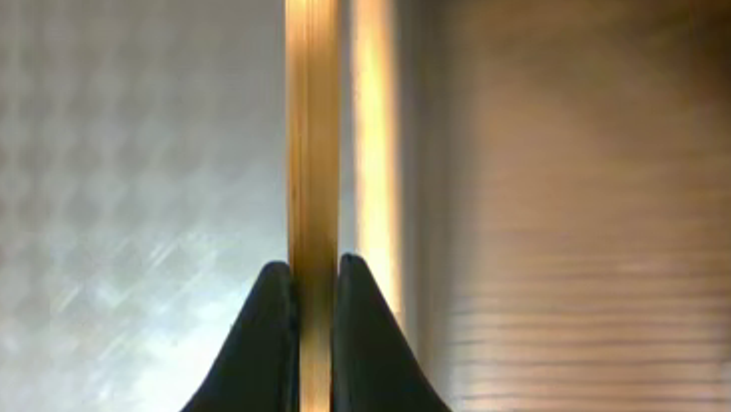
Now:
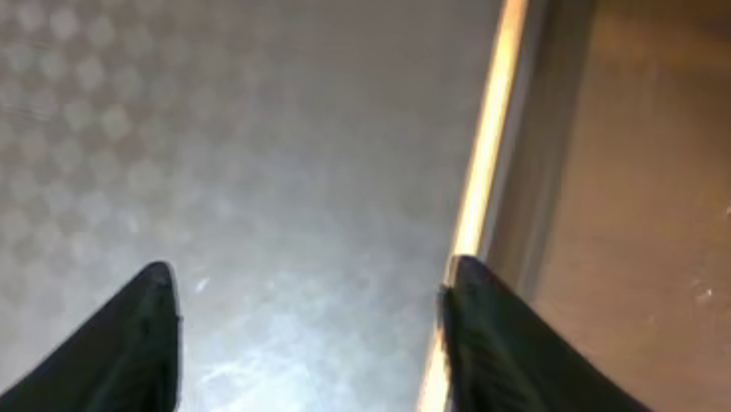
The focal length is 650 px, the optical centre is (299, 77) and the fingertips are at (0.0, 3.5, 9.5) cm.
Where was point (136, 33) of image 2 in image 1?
out of view
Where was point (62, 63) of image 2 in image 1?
out of view
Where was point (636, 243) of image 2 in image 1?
[553, 229]
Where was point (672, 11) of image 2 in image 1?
out of view
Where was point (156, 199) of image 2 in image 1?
[29, 307]
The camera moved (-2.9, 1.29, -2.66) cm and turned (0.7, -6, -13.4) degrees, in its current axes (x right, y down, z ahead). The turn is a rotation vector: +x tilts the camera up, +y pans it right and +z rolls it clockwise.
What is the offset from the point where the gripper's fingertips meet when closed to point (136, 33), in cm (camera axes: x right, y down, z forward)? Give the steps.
In image 1: out of view, so can't triangulate
Estimated depth ≈ 26.9 cm
Right of the camera = (x − centre x) × depth ÷ focal length = (136 − 299) × 26.9 ÷ 650 = -6.7 cm
Down from the camera = (y − centre y) × depth ÷ focal length = (33 − 77) × 26.9 ÷ 650 = -1.8 cm
From the fingertips = (right, down, depth) − fingertips = (-6.7, -1.8, 26.9) − (0.0, 3.5, 9.5) = (-6.7, -5.3, 17.4) cm
Between the fingers? no
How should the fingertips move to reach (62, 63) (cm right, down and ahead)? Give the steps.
In image 1: out of view, so can't triangulate
Estimated depth ≈ 27.5 cm
Right of the camera = (x − centre x) × depth ÷ focal length = (62 − 299) × 27.5 ÷ 650 = -10.0 cm
Down from the camera = (y − centre y) × depth ÷ focal length = (63 − 77) × 27.5 ÷ 650 = -0.6 cm
From the fingertips = (right, down, depth) − fingertips = (-10.0, -0.6, 27.5) − (0.0, 3.5, 9.5) = (-10.0, -4.1, 18.0) cm
Between the fingers? no
